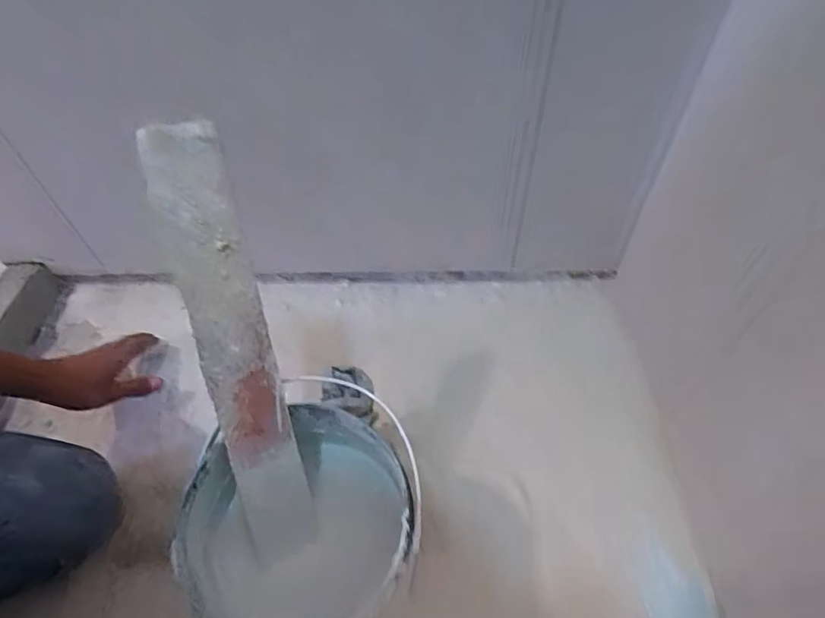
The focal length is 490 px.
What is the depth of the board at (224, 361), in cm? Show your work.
Edge pixels: (170, 124), (284, 554)
True span ≈ 33.4 cm
Span in pixels = sqrt((284 - 170)^2 + (554 - 124)^2) = 445 px
Distance = focal length * true span / span in pixels = 490 * 33.4 / 445 = 36.8 cm
